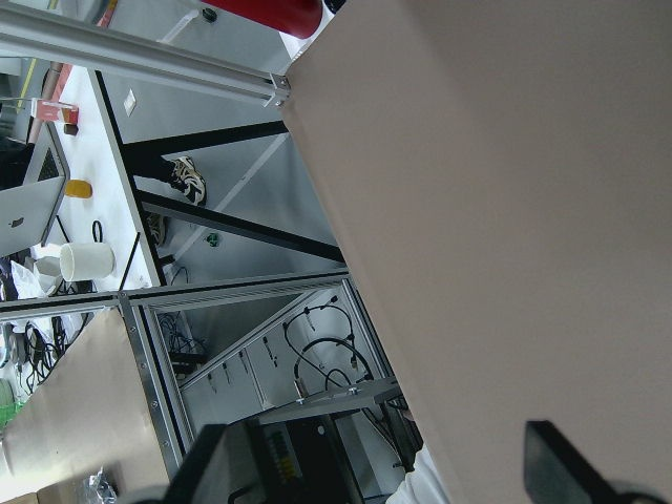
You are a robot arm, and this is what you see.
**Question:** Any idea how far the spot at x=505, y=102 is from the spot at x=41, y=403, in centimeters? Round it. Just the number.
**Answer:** 148

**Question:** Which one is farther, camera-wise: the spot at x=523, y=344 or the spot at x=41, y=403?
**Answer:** spot at x=41, y=403

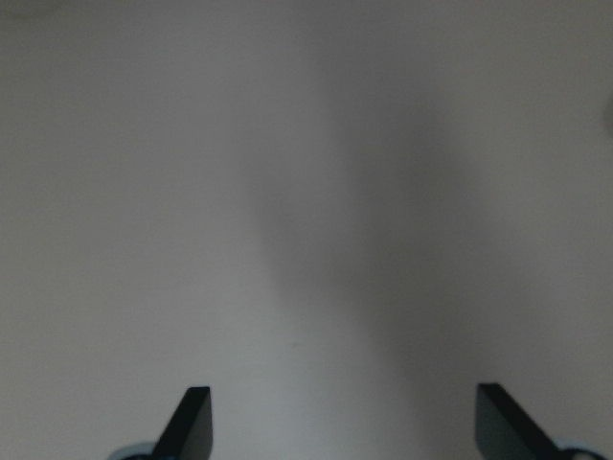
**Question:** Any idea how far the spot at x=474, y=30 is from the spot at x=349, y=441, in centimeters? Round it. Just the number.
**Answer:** 33

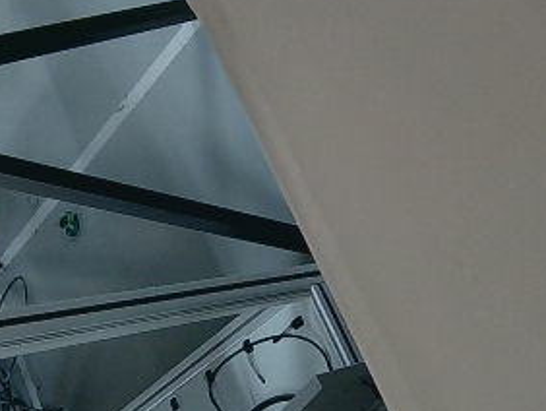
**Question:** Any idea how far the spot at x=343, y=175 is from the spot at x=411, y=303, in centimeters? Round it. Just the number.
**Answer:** 10

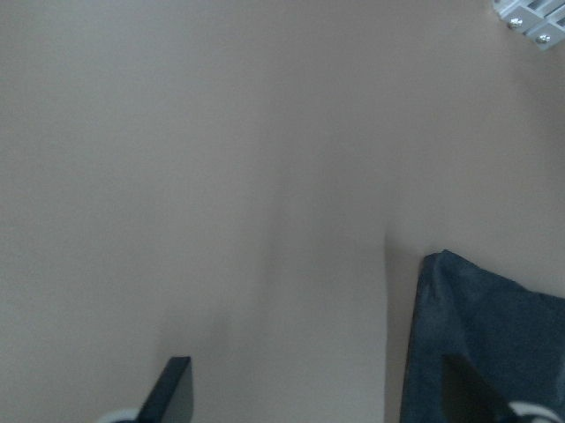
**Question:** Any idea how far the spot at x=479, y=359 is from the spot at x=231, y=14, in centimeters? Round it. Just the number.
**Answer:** 26

